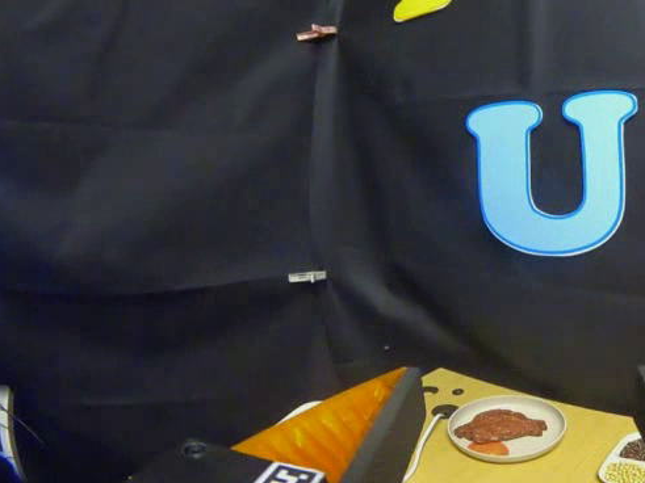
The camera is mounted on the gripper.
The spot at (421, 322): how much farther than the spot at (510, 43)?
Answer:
32cm
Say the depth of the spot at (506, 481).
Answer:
48cm
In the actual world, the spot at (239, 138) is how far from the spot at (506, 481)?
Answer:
95cm
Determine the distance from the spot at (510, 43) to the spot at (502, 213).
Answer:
37cm
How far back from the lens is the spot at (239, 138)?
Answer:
102cm
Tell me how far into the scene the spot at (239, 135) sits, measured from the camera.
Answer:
102cm
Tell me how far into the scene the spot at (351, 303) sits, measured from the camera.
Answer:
111cm
